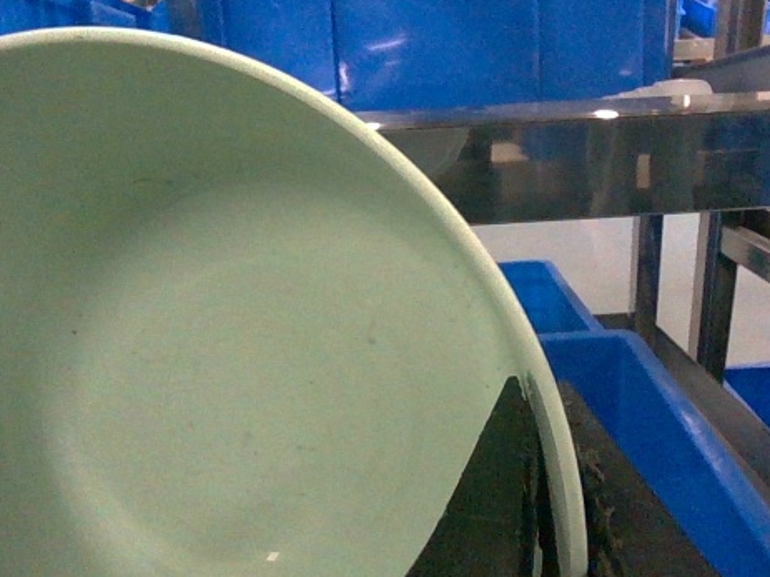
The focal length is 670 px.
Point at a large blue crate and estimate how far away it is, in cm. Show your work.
Pixel: (373, 14)
Edge pixels: (203, 25), (668, 6)
Span in pixels = sqrt((668 - 203)^2 + (25 - 6)^2) = 465 px
Actual span: about 44.9 cm
Distance = focal length * actual span / span in pixels = 670 * 44.9 / 465 = 64.7 cm
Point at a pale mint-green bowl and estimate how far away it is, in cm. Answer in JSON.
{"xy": [228, 343], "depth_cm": 12.1}
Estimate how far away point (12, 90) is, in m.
0.090
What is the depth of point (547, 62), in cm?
65.6
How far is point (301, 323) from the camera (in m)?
0.117
